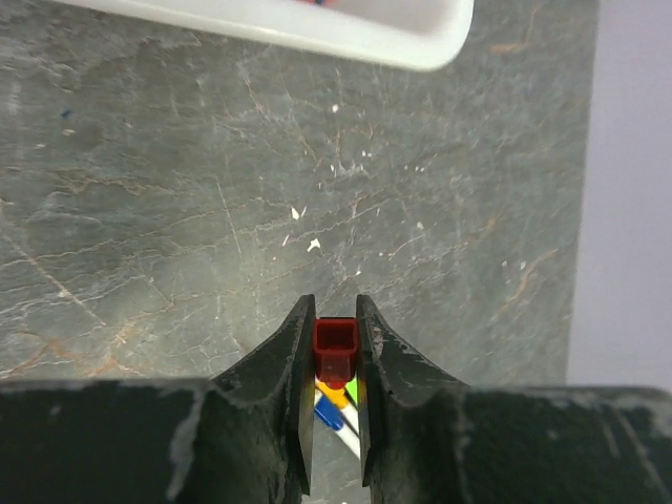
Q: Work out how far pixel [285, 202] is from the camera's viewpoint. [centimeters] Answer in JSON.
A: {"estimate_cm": 24.8}
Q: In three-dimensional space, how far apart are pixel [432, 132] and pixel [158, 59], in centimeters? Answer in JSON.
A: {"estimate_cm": 21.9}
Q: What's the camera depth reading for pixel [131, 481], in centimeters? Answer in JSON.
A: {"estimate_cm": 3.0}
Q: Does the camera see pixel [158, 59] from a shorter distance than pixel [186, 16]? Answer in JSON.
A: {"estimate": false}
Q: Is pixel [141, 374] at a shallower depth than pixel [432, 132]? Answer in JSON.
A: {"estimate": true}
